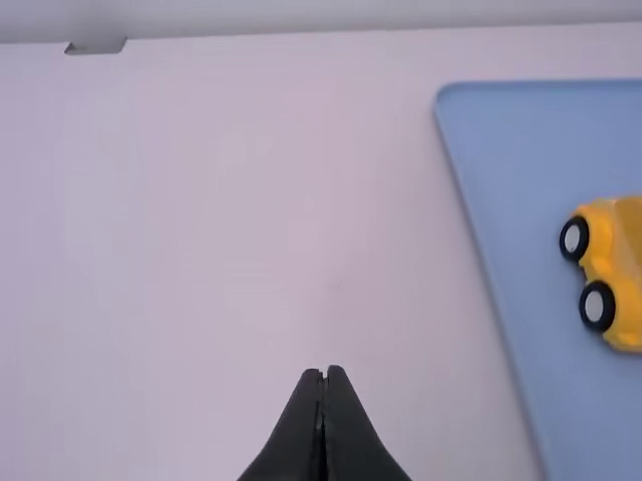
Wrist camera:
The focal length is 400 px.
(1) How much distance separates the camera from the spot at pixel (187, 354)? Round it. Reply in plain English.
Solution: The distance between the lens and the spot at pixel (187, 354) is 23 cm.
(2) Give me the direct distance from the spot at pixel (259, 380) to the spot at pixel (510, 50). Round it. Reply in plain English.
Solution: Measured in 3D, the distance from the spot at pixel (259, 380) to the spot at pixel (510, 50) is 43 cm.
(3) What distance is the spot at pixel (510, 50) from the camera at? Round it. Reply in plain English.
Solution: The spot at pixel (510, 50) lies at roughly 43 cm from the camera.
(4) Distance of the spot at pixel (430, 458) from camera < 9 cm?
Solution: nope
(5) I'm trying to tell which is farther from the camera, the spot at pixel (259, 380) or the spot at pixel (253, 259). Reply in plain English.
Solution: Of the pair the spot at pixel (259, 380) and the spot at pixel (253, 259), the one farther out is the spot at pixel (253, 259).
